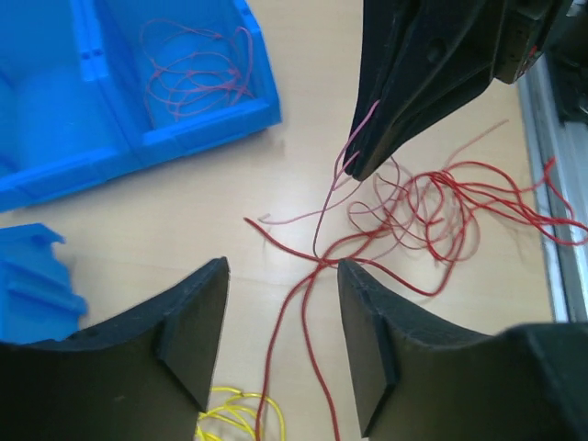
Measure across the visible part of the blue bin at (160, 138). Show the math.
True size ≈ 14.9 cm
Edge pixels: (99, 86), (263, 44)
Size in pixels = √((263 − 99)² + (86 − 44)²) = 169 px
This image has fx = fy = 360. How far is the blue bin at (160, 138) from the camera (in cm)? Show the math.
Distance = focal length × true size ÷ size in pixels = 360 × 14.9 ÷ 169 = 31.7 cm
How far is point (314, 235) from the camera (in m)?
0.36
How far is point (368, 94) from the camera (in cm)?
15.8
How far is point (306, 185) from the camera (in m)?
0.38
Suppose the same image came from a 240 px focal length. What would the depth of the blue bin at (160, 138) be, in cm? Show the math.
Distance = focal length × true size ÷ size in pixels = 240 × 14.9 ÷ 169 = 21.2 cm
